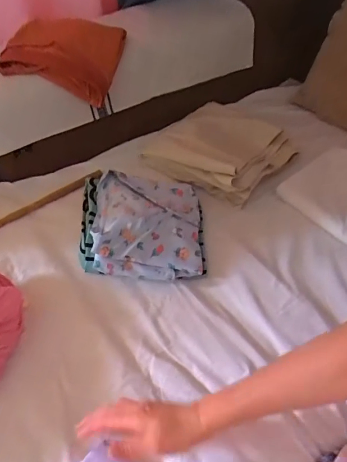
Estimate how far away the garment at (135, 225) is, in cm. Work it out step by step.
Opposite edges: (82, 225), (202, 225)
Physical size ≈ 22.1 cm
Size in pixels = 202 - 82 = 120 px
Focal length ≈ 370 px
Distance = focal length × physical size / size in pixels = 370 × 22.1 / 120 = 68.1 cm
